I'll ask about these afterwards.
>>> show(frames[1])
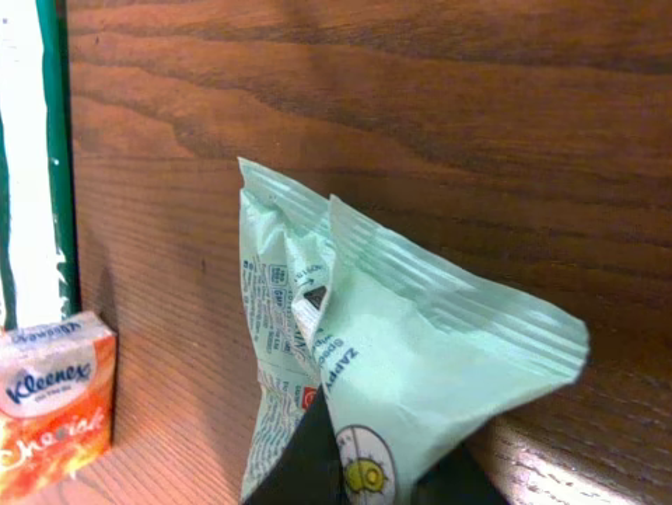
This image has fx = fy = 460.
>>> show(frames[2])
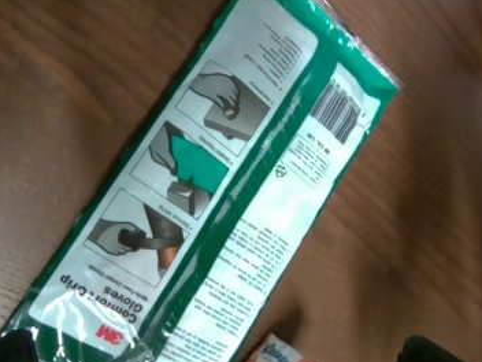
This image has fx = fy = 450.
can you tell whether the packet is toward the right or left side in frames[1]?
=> left
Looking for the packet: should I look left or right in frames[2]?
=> left
